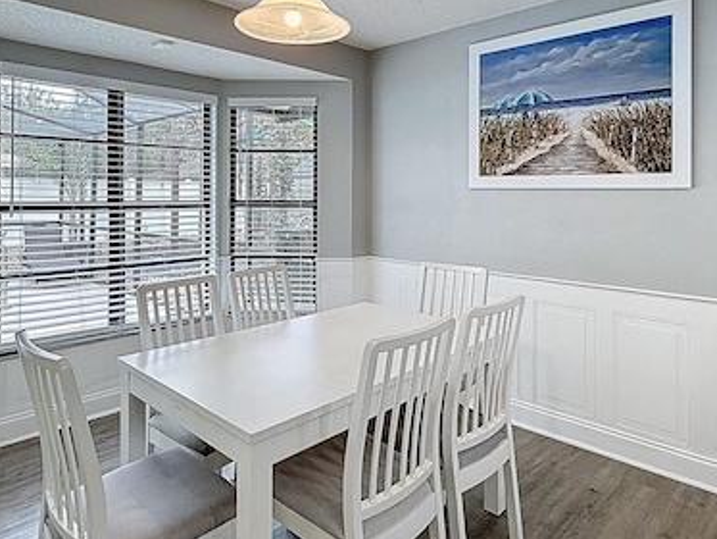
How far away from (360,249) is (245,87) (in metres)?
1.61

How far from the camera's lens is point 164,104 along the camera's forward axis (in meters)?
3.80

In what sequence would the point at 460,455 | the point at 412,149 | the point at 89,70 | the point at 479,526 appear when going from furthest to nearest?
the point at 412,149 > the point at 89,70 > the point at 479,526 > the point at 460,455

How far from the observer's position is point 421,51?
153 inches

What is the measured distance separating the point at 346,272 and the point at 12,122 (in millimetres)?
2550

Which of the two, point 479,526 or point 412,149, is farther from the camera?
point 412,149

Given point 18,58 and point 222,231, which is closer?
point 18,58

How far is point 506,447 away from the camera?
238 cm

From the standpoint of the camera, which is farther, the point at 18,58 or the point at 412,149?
the point at 412,149

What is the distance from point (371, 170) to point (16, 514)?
10.4 feet

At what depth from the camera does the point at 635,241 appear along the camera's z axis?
3093 mm

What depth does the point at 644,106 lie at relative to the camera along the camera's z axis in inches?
116

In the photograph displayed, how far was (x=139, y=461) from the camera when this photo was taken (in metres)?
2.01

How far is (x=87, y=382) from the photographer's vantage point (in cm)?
360

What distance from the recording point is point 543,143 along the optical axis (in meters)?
3.34

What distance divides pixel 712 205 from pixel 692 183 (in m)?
0.14

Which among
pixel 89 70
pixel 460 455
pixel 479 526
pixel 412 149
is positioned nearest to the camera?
pixel 460 455

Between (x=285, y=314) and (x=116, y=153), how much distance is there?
1704 millimetres

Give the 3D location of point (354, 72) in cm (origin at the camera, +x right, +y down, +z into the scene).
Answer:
(-4, -159, 414)

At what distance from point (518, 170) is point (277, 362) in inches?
84.2

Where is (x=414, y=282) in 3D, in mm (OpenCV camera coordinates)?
(411, 68, 4158)

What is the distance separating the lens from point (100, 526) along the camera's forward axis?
4.80 ft

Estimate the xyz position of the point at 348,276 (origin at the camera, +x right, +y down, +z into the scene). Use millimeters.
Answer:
(-89, 28, 4392)
